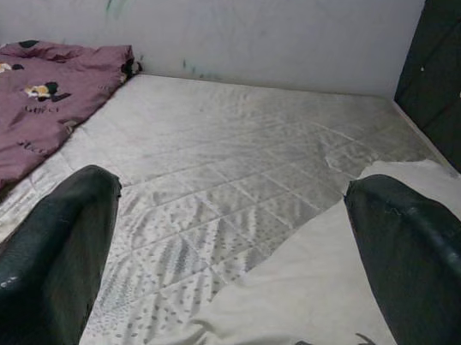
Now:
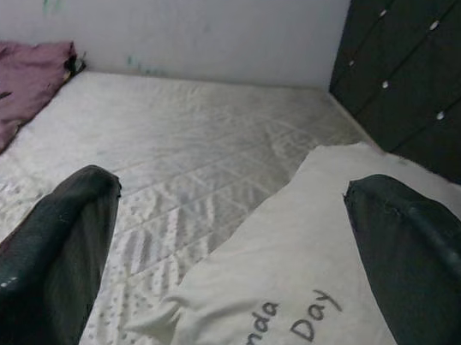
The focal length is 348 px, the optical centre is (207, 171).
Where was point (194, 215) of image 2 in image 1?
[234, 227]
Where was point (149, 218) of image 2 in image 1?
[188, 227]
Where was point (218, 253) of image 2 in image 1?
[252, 276]
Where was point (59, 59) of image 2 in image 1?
[117, 62]
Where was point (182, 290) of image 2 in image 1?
[209, 314]
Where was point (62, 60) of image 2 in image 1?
[120, 63]
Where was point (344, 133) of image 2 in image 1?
[408, 148]
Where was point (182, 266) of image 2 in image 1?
[217, 282]
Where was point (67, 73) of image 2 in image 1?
[123, 75]
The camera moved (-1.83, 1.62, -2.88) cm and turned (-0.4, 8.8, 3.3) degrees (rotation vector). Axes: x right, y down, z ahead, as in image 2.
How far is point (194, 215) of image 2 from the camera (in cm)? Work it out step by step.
Same point in image 1: (234, 227)
Lens distortion: small
With the camera's turn undone = (234, 227) rotated by (0.4, -8.8, -3.3) degrees = (184, 224)
Parallax in x = 184 − 194 = -10 px
Pixels from centre = 184 − 207 = -23 px
Depth = (focal length × move right − pixels from centre × move ahead) / parallax = (348 × (-1.83) − (-23) × (-2.88)) / (-10) = (-636.84 − 66.24) / (-10) = -703.08 / (-10) = 70.3 cm
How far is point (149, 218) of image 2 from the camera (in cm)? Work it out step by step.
Same point in image 1: (188, 227)
Lens distortion: small
With the camera's turn undone = (188, 227) rotated by (0.4, -8.8, -3.3) degrees = (137, 228)
Parallax in x = 137 − 149 = -12 px
Pixels from centre = 137 − 207 = -70 px
Depth = (focal length × move right − pixels from centre × move ahead) / parallax = (348 × (-1.83) − (-70) × (-2.88)) / (-12) = (-636.84 − 201.6) / (-12) = -838.44 / (-12) = 69.9 cm
